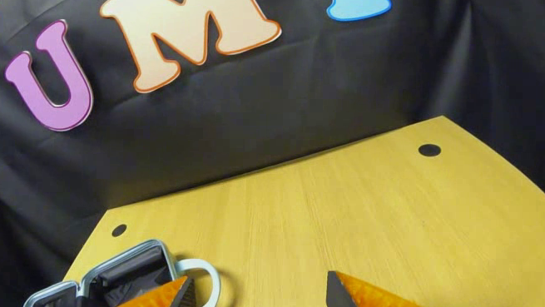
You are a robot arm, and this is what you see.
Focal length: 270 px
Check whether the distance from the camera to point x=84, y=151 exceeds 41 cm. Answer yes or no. Yes
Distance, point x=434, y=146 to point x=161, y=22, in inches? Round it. 28 in
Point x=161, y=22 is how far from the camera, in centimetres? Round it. 49 cm
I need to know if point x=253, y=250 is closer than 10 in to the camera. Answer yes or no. No
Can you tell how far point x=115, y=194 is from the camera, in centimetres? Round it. 67 cm
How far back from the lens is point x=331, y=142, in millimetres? 677 mm
